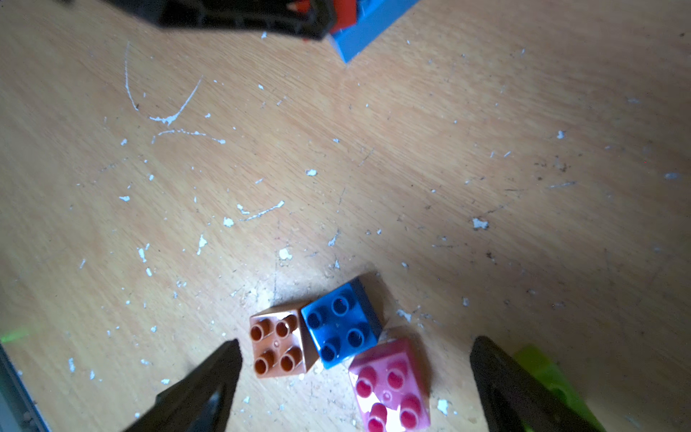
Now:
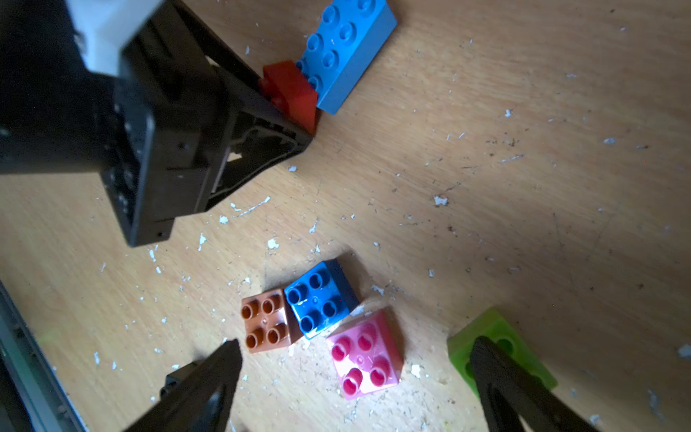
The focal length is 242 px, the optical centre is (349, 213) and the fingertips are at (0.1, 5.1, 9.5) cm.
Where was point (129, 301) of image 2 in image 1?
[112, 304]
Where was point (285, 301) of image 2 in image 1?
[302, 324]
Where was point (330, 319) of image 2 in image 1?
[355, 349]
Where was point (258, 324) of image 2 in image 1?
[269, 346]
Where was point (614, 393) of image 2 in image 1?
out of view
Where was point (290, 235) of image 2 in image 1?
[306, 247]
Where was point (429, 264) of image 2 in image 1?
[464, 292]
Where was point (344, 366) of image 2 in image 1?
[368, 401]
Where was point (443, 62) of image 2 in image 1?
[491, 71]
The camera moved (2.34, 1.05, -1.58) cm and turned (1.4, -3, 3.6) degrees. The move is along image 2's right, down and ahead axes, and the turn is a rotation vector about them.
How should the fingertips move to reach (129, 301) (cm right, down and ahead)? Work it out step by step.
In image 1: (112, 304)
Lens distortion: small
With the camera's turn undone = (112, 304) rotated by (-1.4, 3, -3.6) degrees = (139, 320)
Parallax in y = 320 − 301 = 19 px
Pixels from centre = 320 − 213 = 107 px
Depth = (focal length × move down − pixels from centre × move ahead) / parallax = (242 × 1.05 − 107 × (-1.58)) / 19 = (254.1 − (-169.06)) / 19 = 423.16 / 19 = 22.3 cm
Right of the camera ≈ -20.4 cm
Down from the camera ≈ 7.5 cm
Offset = (right, down, depth) − fingertips = (-20.4, 7.5, 22.3) − (0.1, 5.1, 9.5) = (-20.5, 2.4, 12.8) cm
Would the fingertips close on that exact spot? no
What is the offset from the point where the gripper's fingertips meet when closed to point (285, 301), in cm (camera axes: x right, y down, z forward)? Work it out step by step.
In image 1: (302, 324)
Lens distortion: small
With the camera's turn undone = (302, 324) rotated by (-1.4, 3, -3.6) degrees = (322, 333)
Parallax in x = 322 − 285 = 37 px
Pixels from centre = 322 − 349 = -27 px
Depth = (focal length × move right − pixels from centre × move ahead) / parallax = (242 × 2.34 − (-27) × (-1.58)) / 37 = (566.28 − 42.66) / 37 = 523.62 / 37 = 14.2 cm
Right of the camera ≈ -3.7 cm
Down from the camera ≈ 4.8 cm
Offset = (right, down, depth) − fingertips = (-3.7, 4.8, 14.2) − (0.1, 5.1, 9.5) = (-3.8, -0.3, 4.7) cm
Would the fingertips close on that exact spot? no
